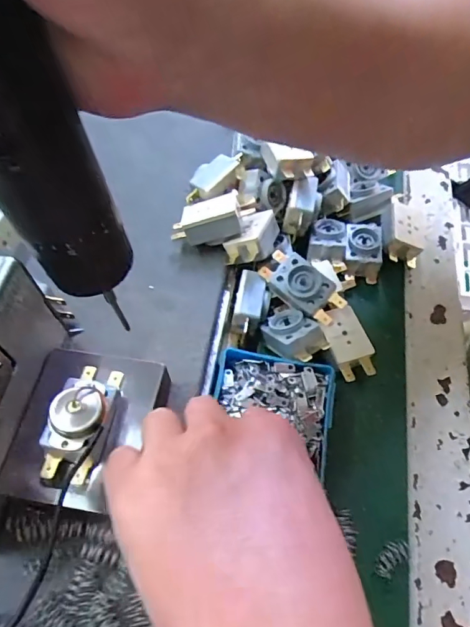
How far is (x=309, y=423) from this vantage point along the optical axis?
0.262 meters

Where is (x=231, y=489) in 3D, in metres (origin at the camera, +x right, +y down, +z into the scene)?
(-0.001, 0.060, 0.151)

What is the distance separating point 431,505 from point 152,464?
0.176m

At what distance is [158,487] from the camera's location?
0.513ft

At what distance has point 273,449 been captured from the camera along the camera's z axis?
0.545 feet

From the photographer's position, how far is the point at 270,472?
0.158 m

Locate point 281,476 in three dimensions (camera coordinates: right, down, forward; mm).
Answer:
(17, 58, 157)

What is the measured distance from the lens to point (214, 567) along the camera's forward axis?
132 mm

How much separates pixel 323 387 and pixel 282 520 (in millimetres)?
137

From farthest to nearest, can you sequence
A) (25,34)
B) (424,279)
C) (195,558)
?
(424,279) > (195,558) > (25,34)

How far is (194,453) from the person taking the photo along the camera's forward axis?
0.165 metres

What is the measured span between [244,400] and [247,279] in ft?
0.276

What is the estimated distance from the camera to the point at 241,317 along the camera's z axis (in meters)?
0.296

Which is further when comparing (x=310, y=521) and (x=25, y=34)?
(x=310, y=521)

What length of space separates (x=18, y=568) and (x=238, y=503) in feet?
0.471

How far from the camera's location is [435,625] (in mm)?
222

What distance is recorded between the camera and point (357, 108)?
0.199 m

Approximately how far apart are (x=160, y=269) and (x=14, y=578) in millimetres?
197

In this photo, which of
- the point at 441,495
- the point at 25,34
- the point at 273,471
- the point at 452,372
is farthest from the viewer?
the point at 452,372

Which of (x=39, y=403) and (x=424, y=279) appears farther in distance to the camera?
(x=424, y=279)

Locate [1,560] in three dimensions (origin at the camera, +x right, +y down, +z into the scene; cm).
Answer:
(-11.8, 12.4, 21.9)

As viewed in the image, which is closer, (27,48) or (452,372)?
(27,48)

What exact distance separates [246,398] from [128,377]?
73 mm
